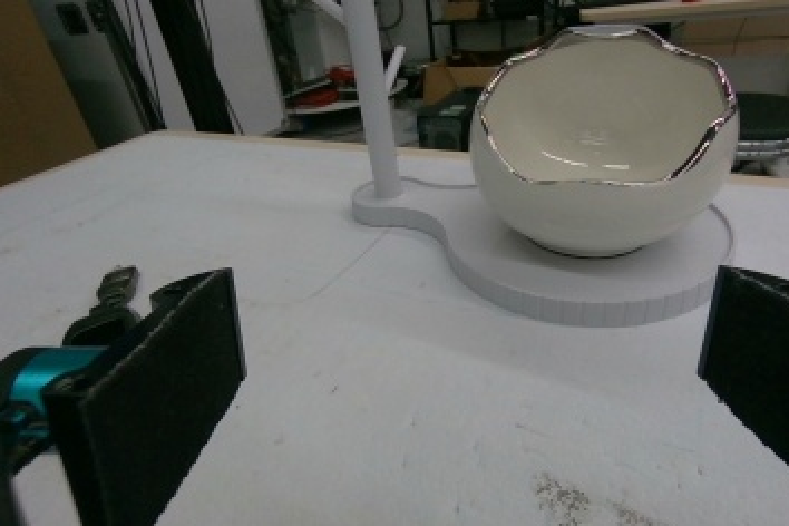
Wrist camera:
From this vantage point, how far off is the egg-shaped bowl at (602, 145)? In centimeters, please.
~30.4 cm

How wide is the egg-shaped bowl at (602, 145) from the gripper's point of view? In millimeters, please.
~133 mm

